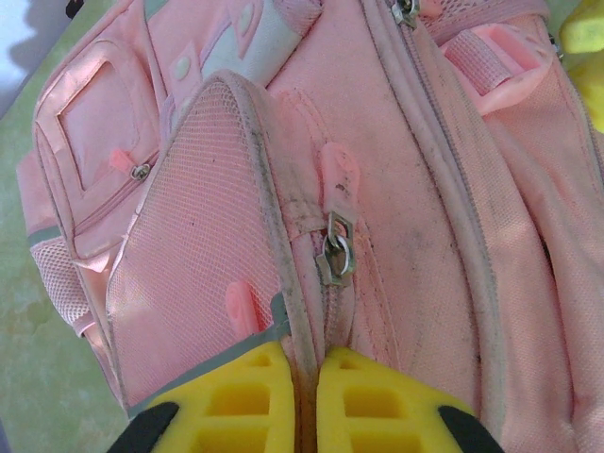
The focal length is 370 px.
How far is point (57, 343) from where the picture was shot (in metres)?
0.364

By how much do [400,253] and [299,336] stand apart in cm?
4.4

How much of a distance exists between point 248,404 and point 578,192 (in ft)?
0.413

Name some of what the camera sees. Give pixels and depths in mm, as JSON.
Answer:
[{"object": "pink backpack", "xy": [415, 189], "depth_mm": 110}, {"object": "metal zip slider", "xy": [335, 253], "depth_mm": 87}]

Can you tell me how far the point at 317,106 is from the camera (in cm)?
12.3

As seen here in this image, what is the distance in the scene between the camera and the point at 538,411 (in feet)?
0.404

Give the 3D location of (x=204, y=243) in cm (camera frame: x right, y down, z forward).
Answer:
(-2.9, 0.5, 10.8)

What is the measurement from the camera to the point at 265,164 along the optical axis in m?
0.091

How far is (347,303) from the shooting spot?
0.088 meters

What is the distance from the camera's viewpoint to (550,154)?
12.7 cm

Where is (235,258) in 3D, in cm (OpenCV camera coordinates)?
(-1.8, 0.9, 10.0)

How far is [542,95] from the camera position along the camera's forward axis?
0.129 m

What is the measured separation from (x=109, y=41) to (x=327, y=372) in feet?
0.940

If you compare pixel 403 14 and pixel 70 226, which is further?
pixel 70 226

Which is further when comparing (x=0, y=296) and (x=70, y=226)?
(x=0, y=296)

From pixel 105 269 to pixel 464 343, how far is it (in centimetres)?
24.8

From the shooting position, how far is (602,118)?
12.8 cm

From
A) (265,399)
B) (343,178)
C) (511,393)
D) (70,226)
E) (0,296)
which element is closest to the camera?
(265,399)
